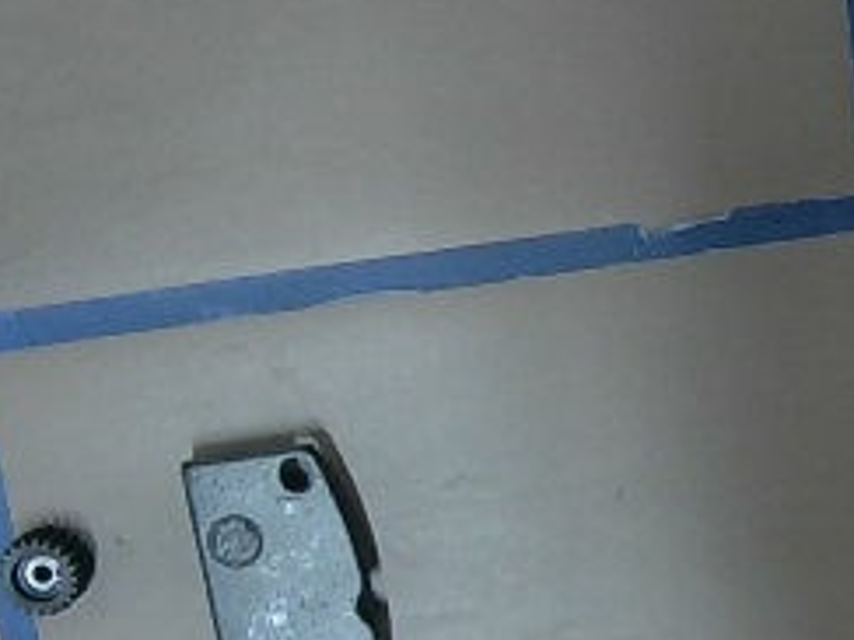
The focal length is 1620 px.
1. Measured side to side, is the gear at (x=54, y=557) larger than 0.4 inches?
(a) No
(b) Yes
b
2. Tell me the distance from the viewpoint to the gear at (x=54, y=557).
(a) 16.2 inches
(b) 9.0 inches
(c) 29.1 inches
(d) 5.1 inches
a
